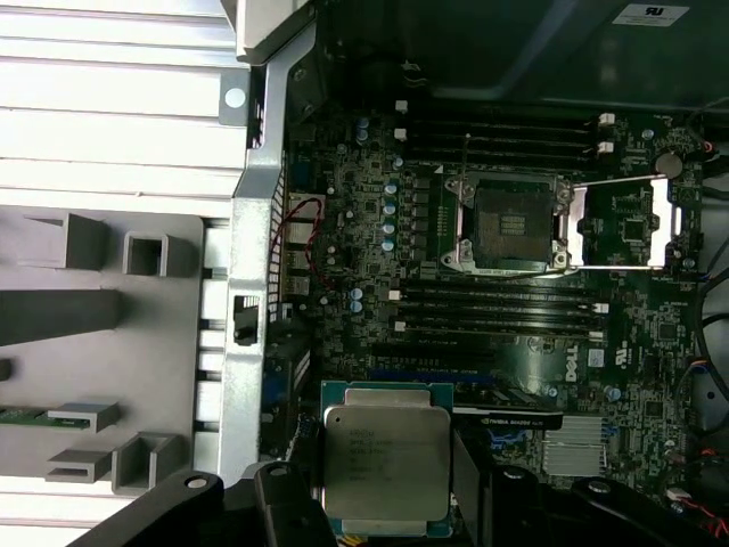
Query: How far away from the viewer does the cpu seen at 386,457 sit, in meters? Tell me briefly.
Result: Looks like 0.151 metres.
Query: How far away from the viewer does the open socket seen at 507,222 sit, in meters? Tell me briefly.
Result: Looks like 0.333 metres.
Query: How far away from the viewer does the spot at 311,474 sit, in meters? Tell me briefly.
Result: Looks like 0.125 metres.
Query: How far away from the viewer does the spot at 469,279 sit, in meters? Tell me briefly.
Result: Looks like 0.334 metres.
